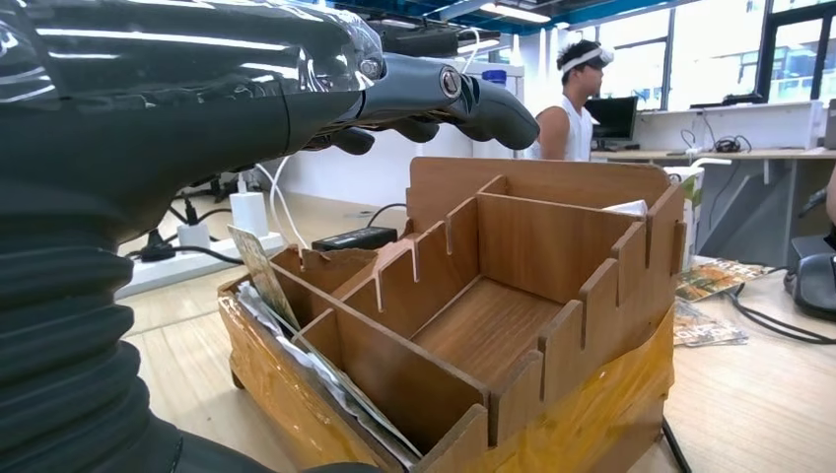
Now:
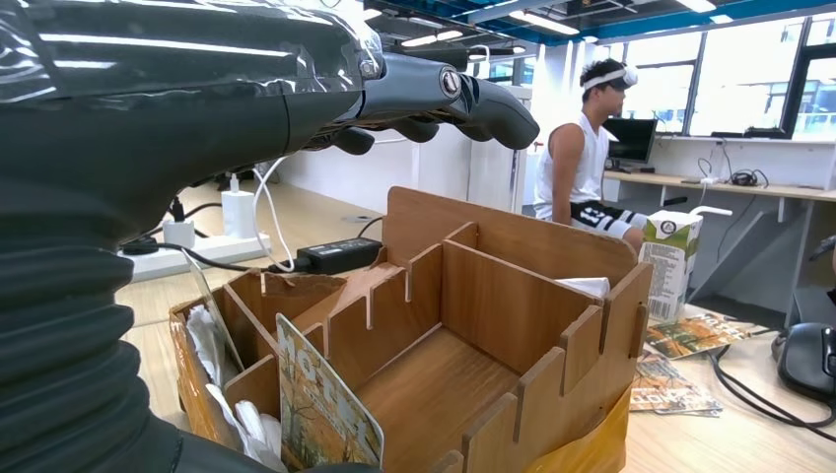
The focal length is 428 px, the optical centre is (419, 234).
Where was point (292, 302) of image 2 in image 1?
[330, 275]
